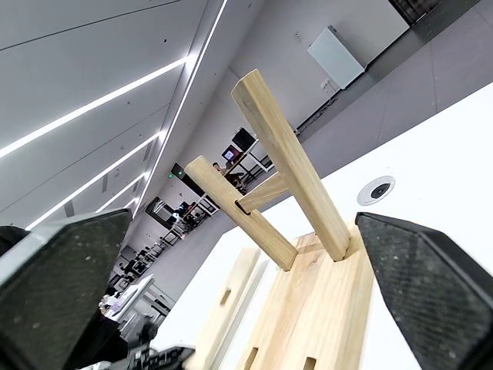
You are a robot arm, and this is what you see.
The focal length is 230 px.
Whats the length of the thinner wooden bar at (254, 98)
21 cm
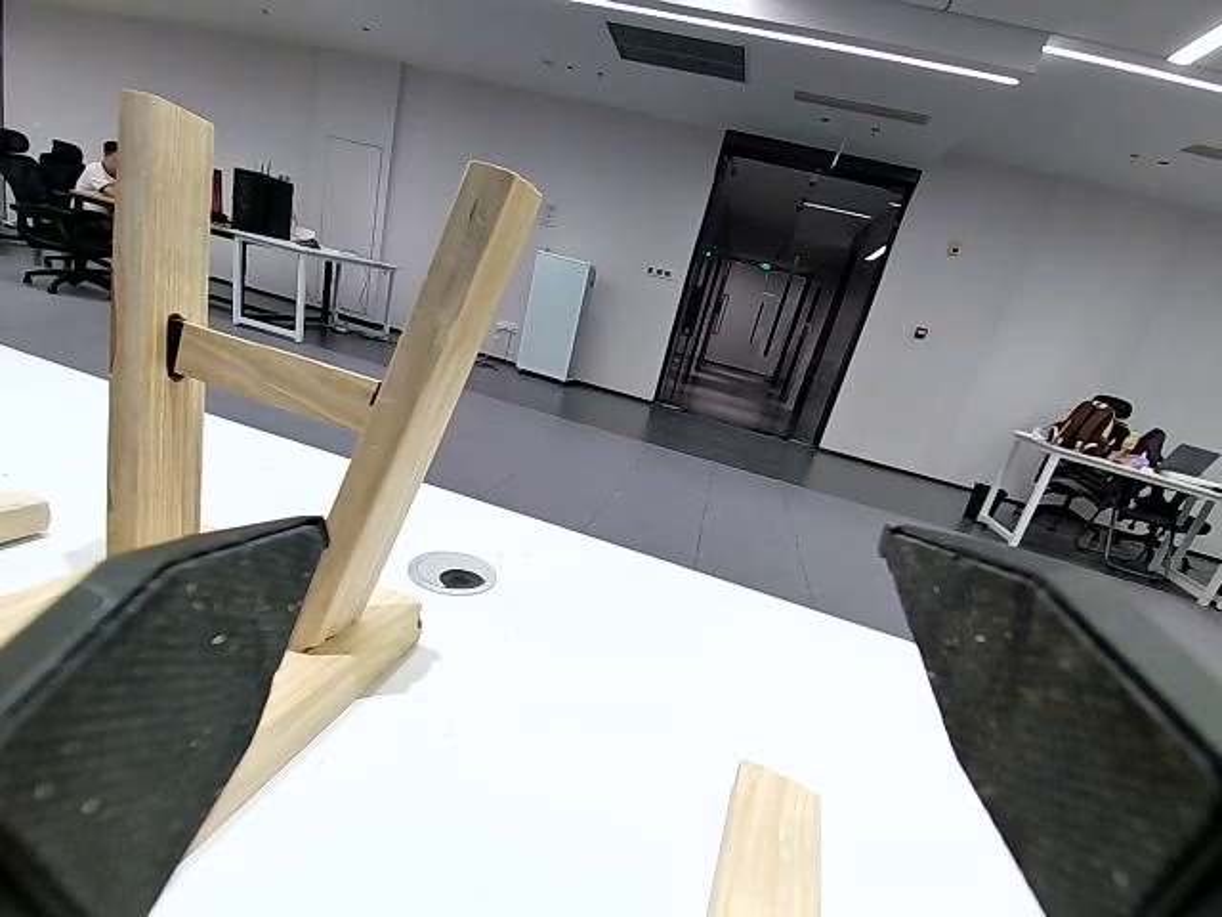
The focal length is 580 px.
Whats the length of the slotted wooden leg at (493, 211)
21 cm
